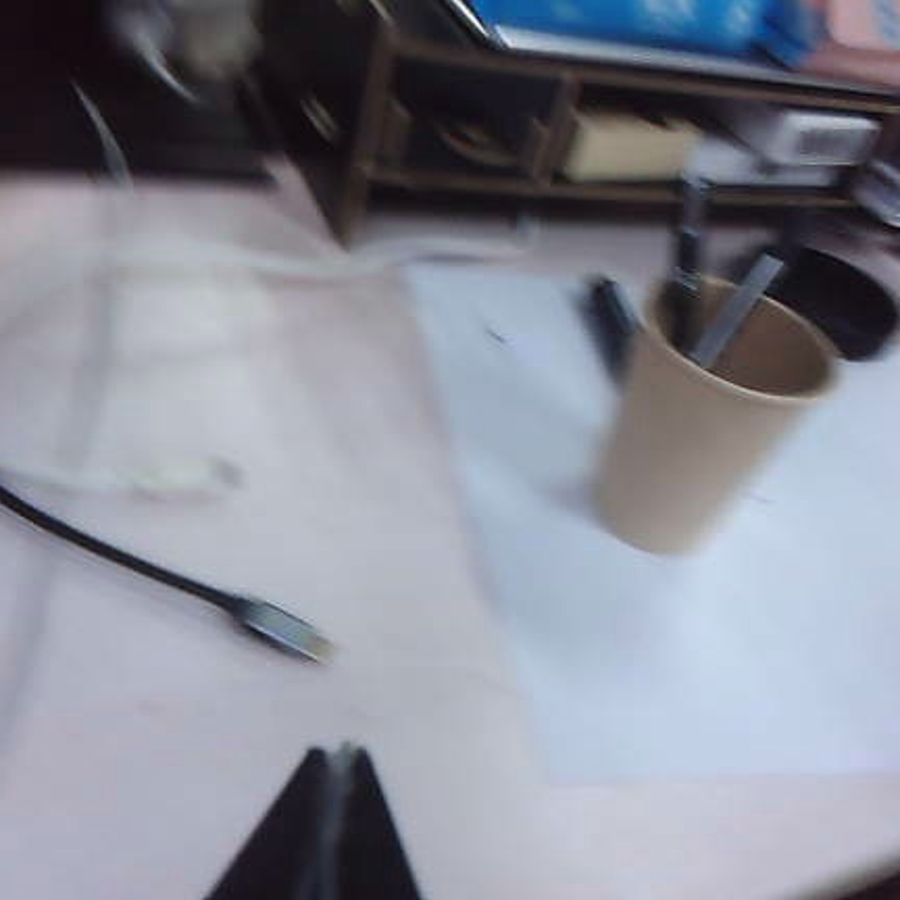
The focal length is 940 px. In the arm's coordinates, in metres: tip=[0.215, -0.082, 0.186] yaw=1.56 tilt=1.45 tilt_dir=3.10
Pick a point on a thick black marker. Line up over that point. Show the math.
Thick black marker: pixel (609, 315)
Going straight down, the gripper lands: below the image
Error right in the image: about 0.136 m
Error up in the image: about 0.380 m
Image right, in the arm's axes = (cos(yaw), sin(yaw)) = (cos(1.56), sin(1.56)) = (0.011, 1.000)
Image up, in the arm's axes = (-sin(yaw), cos(yaw)) = (-1.000, 0.011)
Move = error right * image right + error up * image up = 0.136 * (0.011, 1.000) + 0.380 * (-1.000, 0.011) = (-0.379, 0.140) m
Target = tip + move = (0.215, -0.082) + (-0.379, 0.140) = (-0.164, 0.058) m
Distance to move = sqrt((-0.379)^2 + 0.140^2) = 0.404 m
Lined up before moving (within 0.02 m)? 0.404 >= 0.02, so no
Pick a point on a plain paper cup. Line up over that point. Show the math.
Plain paper cup: pixel (709, 421)
Going straight down, the gripper lands: below the image
Error right in the image: about 0.129 m
Error up in the image: about 0.213 m
Image right, in the arm's axes = (cos(yaw), sin(yaw)) = (cos(1.56), sin(1.56)) = (0.011, 1.000)
Image up, in the arm's axes = (-sin(yaw), cos(yaw)) = (-1.000, 0.011)
Move = error right * image right + error up * image up = 0.129 * (0.011, 1.000) + 0.213 * (-1.000, 0.011) = (-0.212, 0.131) m
Target = tip + move = (0.215, -0.082) + (-0.212, 0.131) = (0.003, 0.049) m
Distance to move = sqrt((-0.212)^2 + 0.131^2) = 0.249 m
Lined up before moving (within 0.02 m)? 0.249 >= 0.02, so no
